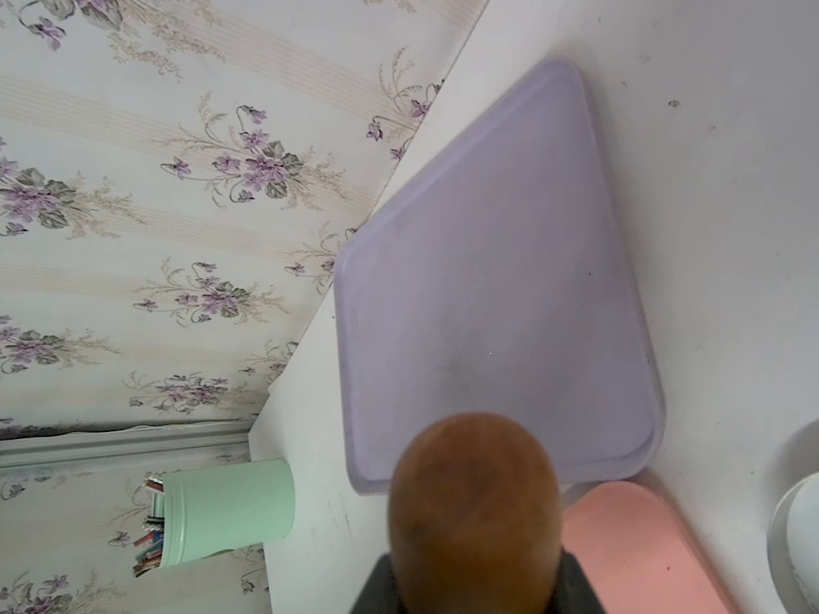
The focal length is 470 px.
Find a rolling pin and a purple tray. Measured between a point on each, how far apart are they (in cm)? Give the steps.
Rolling pin: at (479, 506), depth ≈ 7.0 cm
Purple tray: at (488, 315), depth ≈ 38.0 cm
Gap in the image plane ≈ 2.8 cm
Depth gap = 38.0 − 7.0 = 31.0 cm
Total distance = √(gap in the image plane² + depth gap²) = √(2.8² + 31.0²) = 31.1 cm
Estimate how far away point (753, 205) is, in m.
0.240
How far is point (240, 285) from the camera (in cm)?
61.9
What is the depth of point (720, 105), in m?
0.255
